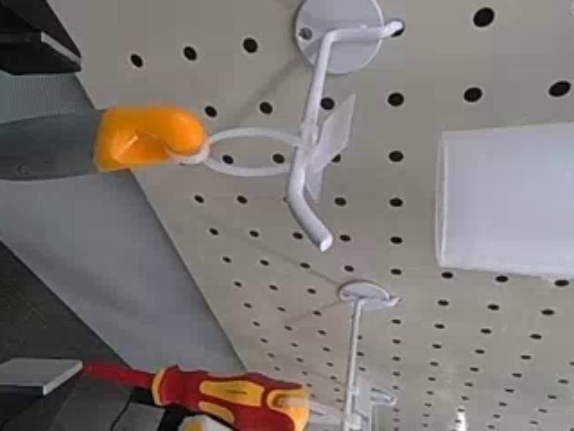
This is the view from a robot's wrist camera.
What's the difference between how far the spot at (304,331) is and how far the white hook at pixel (318,94) is from the camera? Use cm. Roughly is fine. Number only. 21
Say the depth of the spot at (490,412). Use cm. Roughly is fine. Number only. 35
What's farther from the viewpoint: the spot at (449,390) or the spot at (501,342)? spot at (449,390)
Which one is more distant from the lens: the spot at (284,311) or the spot at (488,20)? spot at (284,311)
So how far away from us is the spot at (569,137) in this picture? Use cm. Roughly is fine. Number only. 7
Checking: how far is the spot at (488,20) from the spot at (304,331)? Use cm. Roughly is fine. Number only. 25
Distance of the white hook at pixel (318,94) relative to the spot at (501,342)? Use cm. Roughly is fine. Number only. 24
